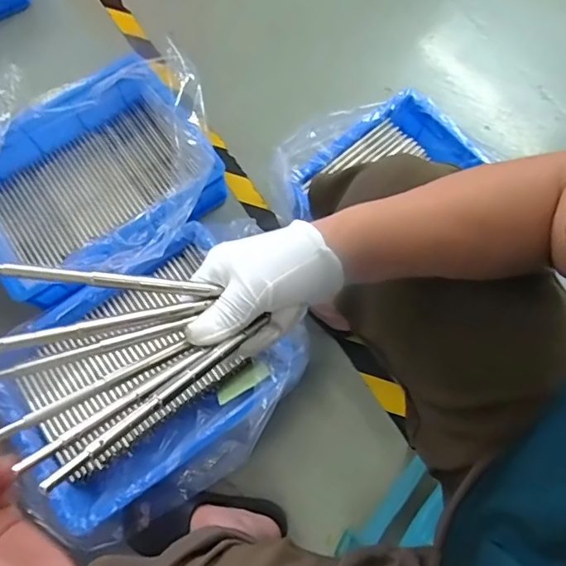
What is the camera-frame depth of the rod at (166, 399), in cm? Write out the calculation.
Opposite edges: (43, 491), (269, 315)
Physical size across the view ≈ 15.8 cm
Size in pixels = √((269 − 43)² + (491 − 315)²) = 286 px
Focal length ≈ 500 px
Distance = focal length × physical size / size in pixels = 500 × 15.8 / 286 = 27.6 cm
